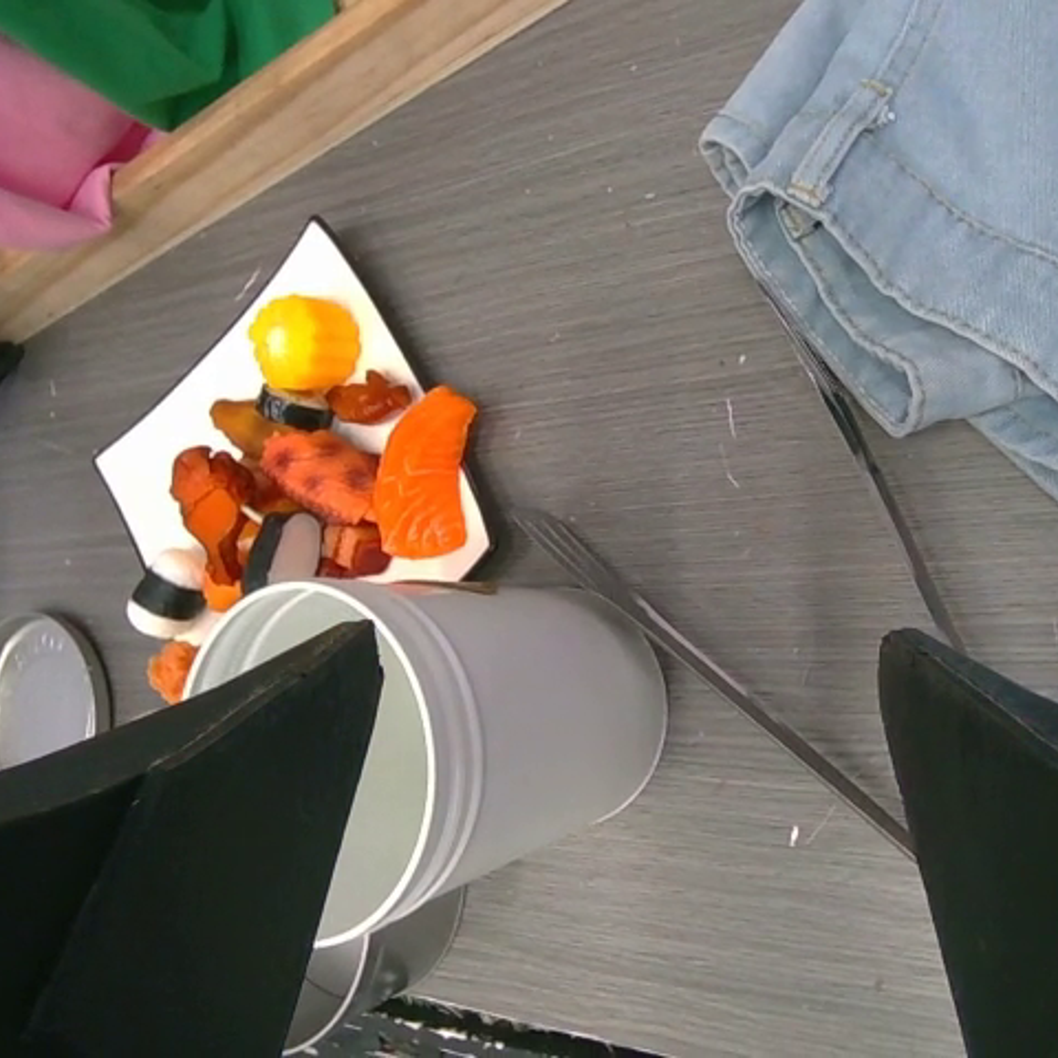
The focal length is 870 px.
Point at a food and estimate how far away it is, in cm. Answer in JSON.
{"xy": [417, 505], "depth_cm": 39.3}
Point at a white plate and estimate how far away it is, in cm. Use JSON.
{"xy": [133, 468], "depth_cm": 49.9}
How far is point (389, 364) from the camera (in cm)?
42.5
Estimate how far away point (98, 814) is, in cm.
7.3
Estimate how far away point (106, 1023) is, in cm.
7.6
